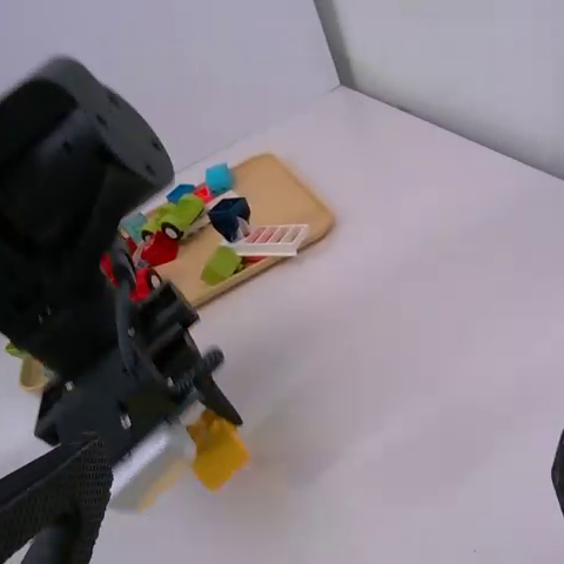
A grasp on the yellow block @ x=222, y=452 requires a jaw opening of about 0.042 metres.
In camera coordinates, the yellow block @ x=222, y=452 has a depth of 0.284 metres.
